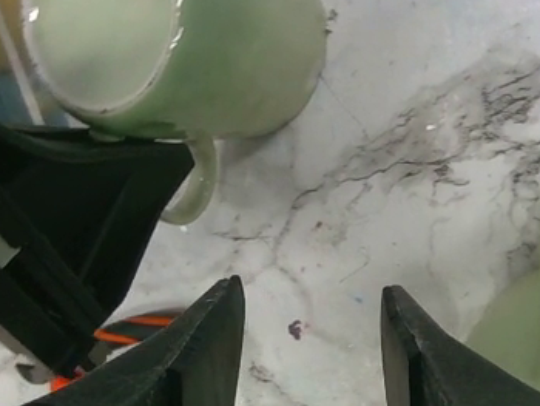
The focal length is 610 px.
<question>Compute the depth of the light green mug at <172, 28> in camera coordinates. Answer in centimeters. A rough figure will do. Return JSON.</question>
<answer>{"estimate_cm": 19}</answer>
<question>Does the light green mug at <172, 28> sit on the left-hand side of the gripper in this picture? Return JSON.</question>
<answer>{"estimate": true}</answer>
